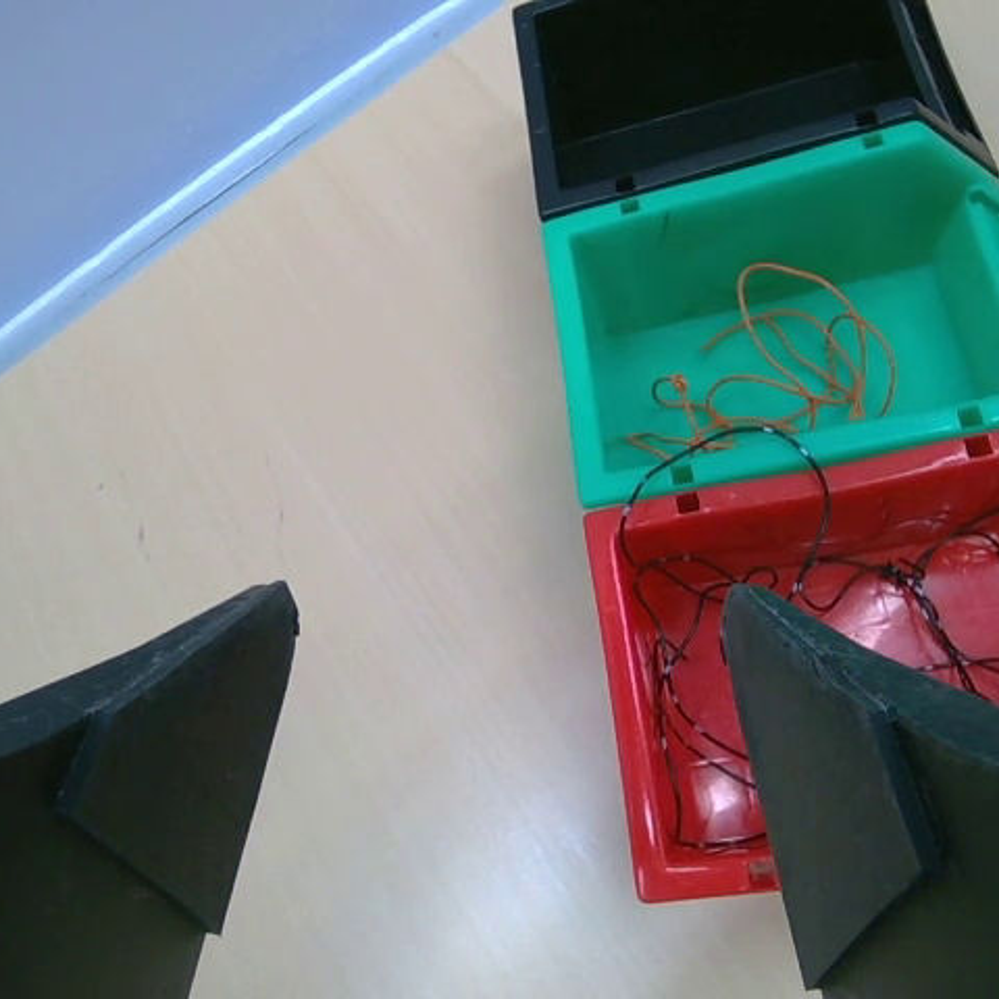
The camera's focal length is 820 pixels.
<question>Please tell me the depth of the black bin seen at x=721, y=84 as seen from the camera. A rough figure will do. Tell me briefly.</question>
<answer>The range from the camera to the black bin seen at x=721, y=84 is 389 millimetres.</answer>
<question>How far must the end effector move forward until its tips are level with the green bin seen at x=785, y=313? A rough figure will do. Tell me briefly.</question>
<answer>The approach-axis offset between the TCP and the green bin seen at x=785, y=313 is 205 millimetres.</answer>
<question>Is the black bin seen at x=721, y=84 positioned to the left or right of the gripper in this frame? Tell me briefly.</question>
<answer>Relative to the gripper, the black bin seen at x=721, y=84 is on the right.</answer>
